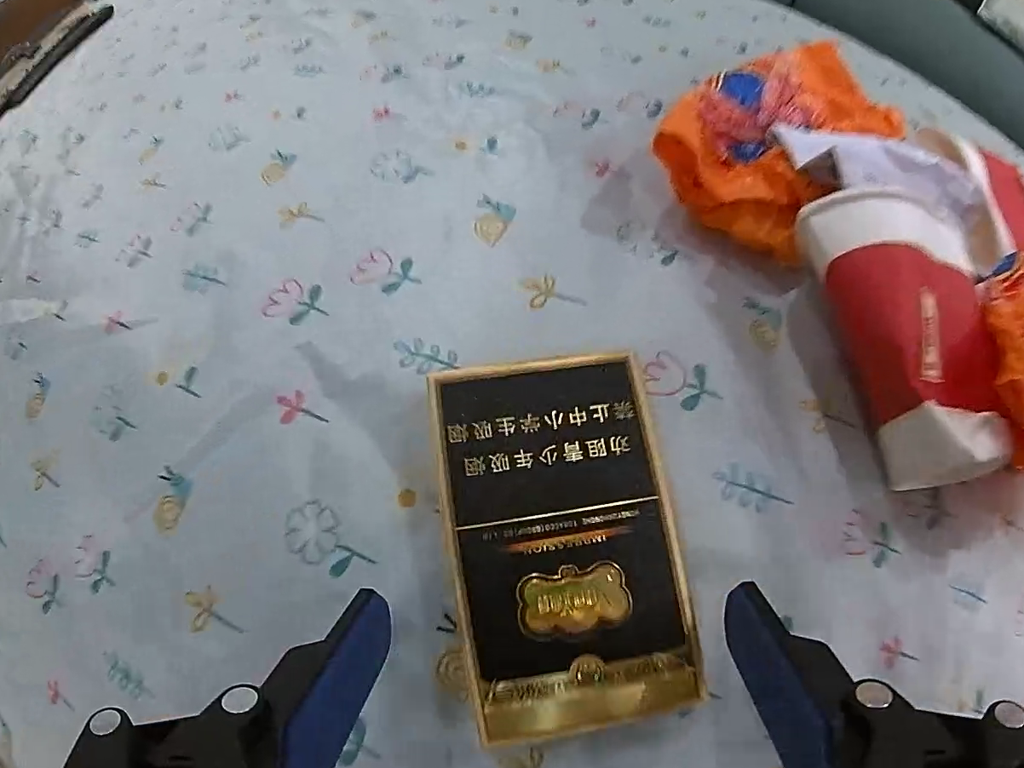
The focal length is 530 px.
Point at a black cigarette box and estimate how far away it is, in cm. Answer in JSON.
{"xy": [565, 547], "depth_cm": 11.9}
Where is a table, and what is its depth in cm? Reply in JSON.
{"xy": [169, 407], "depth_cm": 13.3}
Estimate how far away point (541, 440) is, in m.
0.13
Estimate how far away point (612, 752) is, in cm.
11.6
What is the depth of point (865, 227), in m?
0.12
